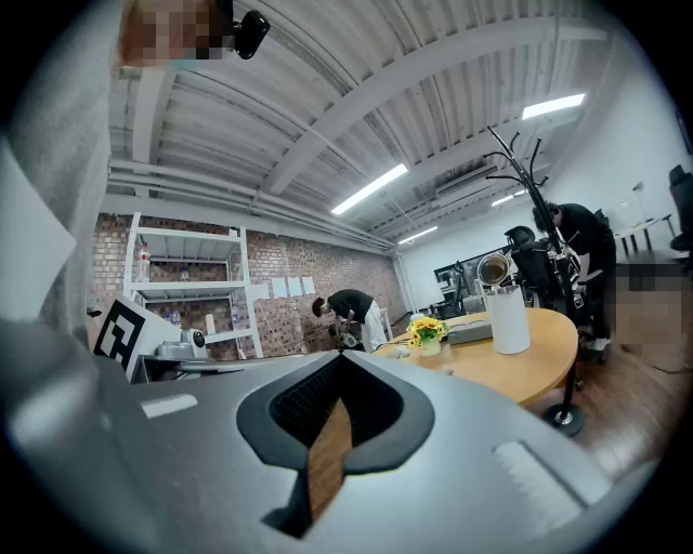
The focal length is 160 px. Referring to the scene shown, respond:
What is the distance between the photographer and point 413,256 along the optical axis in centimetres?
537.1

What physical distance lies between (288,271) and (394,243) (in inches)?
152.06

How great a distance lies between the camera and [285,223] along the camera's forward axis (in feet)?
8.922

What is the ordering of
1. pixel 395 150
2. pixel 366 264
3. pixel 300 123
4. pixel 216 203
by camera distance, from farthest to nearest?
pixel 366 264 → pixel 395 150 → pixel 216 203 → pixel 300 123

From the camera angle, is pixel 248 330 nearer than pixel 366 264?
Yes

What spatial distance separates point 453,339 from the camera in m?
0.664

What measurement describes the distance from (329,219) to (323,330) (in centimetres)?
196.9

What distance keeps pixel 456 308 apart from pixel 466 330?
6.076ft

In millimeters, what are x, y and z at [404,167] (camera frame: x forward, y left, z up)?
(1650, -714, 1208)

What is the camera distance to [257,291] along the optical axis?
6.651ft

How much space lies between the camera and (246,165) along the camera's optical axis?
1710mm

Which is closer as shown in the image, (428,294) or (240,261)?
(428,294)

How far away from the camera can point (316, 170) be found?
2.158 metres

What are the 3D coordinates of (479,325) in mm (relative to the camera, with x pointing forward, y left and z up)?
(614, -635, -252)

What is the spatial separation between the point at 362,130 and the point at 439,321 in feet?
7.254

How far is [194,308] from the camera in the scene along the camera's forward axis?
4.564 ft

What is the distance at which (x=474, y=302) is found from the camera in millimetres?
4004
